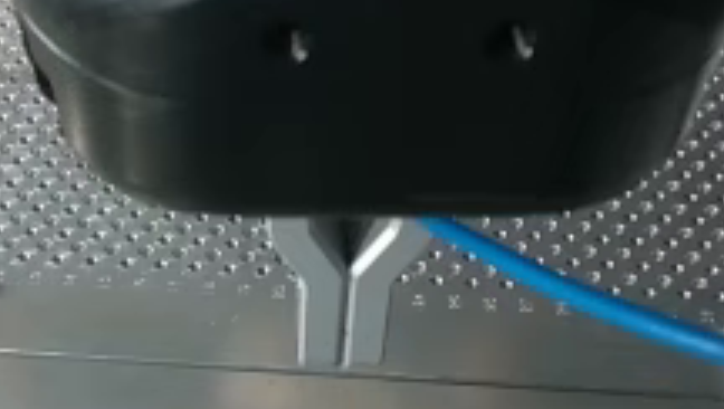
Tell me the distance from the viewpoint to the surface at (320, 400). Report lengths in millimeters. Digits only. 524
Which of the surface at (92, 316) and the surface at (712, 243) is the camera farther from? surface at (712, 243)
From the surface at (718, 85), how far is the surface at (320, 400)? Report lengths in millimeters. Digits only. 389
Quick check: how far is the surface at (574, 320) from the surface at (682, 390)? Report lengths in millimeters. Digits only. 67
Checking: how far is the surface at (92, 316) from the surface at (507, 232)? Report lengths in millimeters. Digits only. 251
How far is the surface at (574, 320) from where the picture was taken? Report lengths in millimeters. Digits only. 580
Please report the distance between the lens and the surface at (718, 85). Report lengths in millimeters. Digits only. 742
